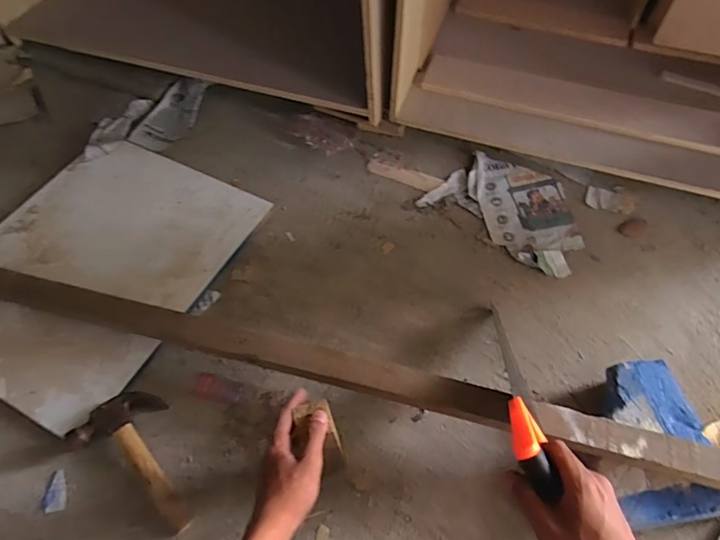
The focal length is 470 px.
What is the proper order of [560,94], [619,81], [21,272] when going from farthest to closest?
[619,81] > [560,94] > [21,272]

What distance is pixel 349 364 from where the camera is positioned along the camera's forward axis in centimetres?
66.1

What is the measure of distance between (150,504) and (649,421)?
0.700 meters

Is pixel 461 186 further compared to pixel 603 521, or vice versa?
pixel 461 186

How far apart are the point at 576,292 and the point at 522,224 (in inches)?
6.52

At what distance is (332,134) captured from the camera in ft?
3.262

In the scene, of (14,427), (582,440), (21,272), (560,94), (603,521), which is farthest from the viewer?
(560,94)

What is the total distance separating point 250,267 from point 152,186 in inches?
11.22

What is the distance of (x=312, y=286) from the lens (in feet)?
2.762

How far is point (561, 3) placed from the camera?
1.162 m

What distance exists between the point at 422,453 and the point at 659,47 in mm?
1002

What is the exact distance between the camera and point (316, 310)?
0.819m

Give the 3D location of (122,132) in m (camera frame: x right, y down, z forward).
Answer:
(-0.502, -0.294, 1.042)

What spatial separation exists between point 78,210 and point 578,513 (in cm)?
97.0

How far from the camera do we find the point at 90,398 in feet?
2.460

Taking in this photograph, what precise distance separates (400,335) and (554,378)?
0.848 ft

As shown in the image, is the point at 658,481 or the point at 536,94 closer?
the point at 658,481

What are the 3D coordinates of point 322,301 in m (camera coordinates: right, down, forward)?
(-0.064, 0.055, 0.826)

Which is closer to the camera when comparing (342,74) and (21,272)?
(21,272)

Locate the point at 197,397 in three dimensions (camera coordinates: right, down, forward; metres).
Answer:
(-0.251, 0.200, 0.757)

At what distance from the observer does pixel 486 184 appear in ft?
3.069

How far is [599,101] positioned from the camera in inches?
36.62

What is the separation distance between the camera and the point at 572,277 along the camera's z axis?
83.3cm
